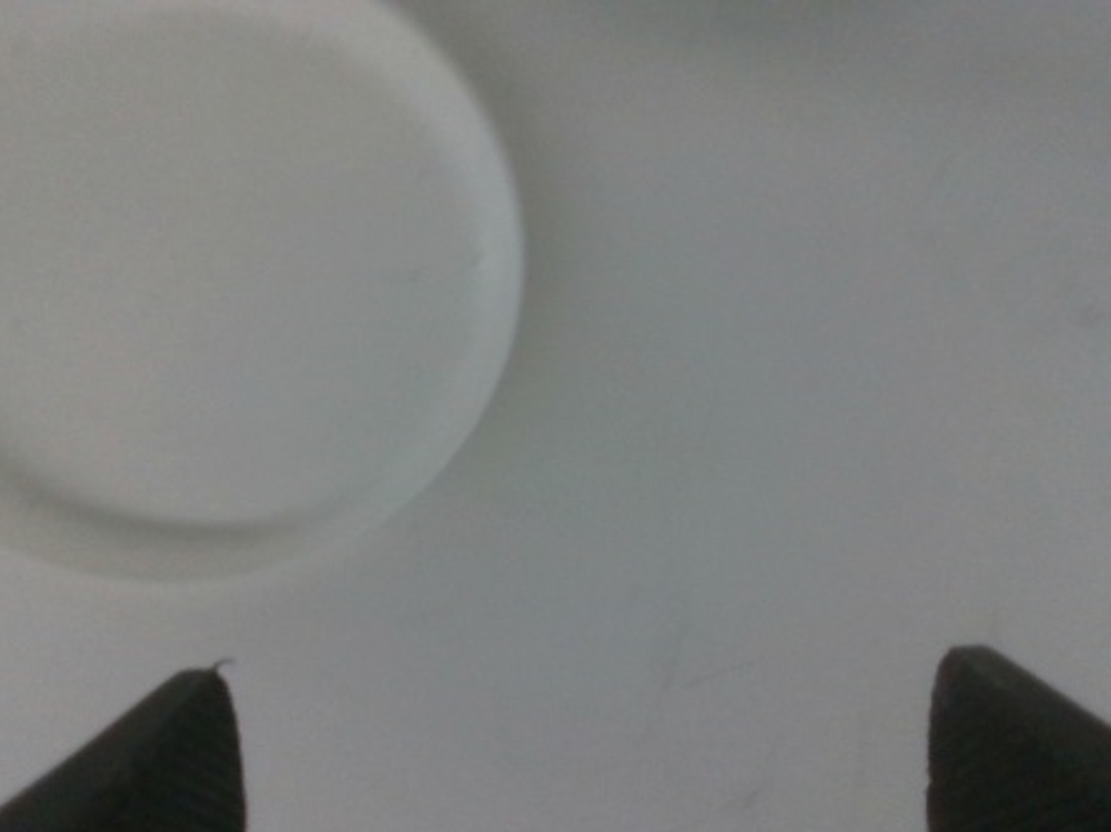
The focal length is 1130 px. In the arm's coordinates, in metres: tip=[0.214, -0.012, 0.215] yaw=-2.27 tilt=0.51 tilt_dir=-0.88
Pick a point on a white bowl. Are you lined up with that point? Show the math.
White bowl: pixel (161, 276)
Going straight down, the gripper lands at: (503, 644)
Error right in the image ≈ -0.094 m
Error up in the image ≈ 0.108 m
Image right, in the arm's axes = (cos(yaw), sin(yaw)) = (cos(-2.27), sin(-2.27)) = (-0.644, -0.765)
Image up, in the arm's axes = (-sin(yaw), cos(yaw)) = (0.765, -0.644)
Move = error right × image right + error up × image up = -0.094 × (-0.644, -0.765) + 0.108 × (0.765, -0.644) = (0.143, 0.002) m
Target = tip + move = (0.214, -0.012) + (0.143, 0.002) = (0.357, -0.010) m
Length of the move = √(0.143² + 0.002²) = 0.143 m
Lined up (within 0.02 m)? 0.143 ≥ 0.02, so no
